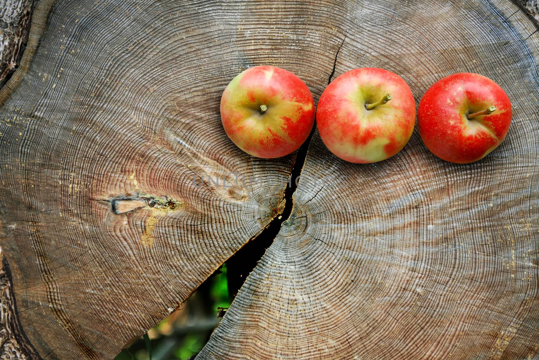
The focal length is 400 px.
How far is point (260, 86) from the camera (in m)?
0.296
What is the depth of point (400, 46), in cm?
32.0
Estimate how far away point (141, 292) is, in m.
0.321
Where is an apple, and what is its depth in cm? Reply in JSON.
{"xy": [366, 115], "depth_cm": 29.2}
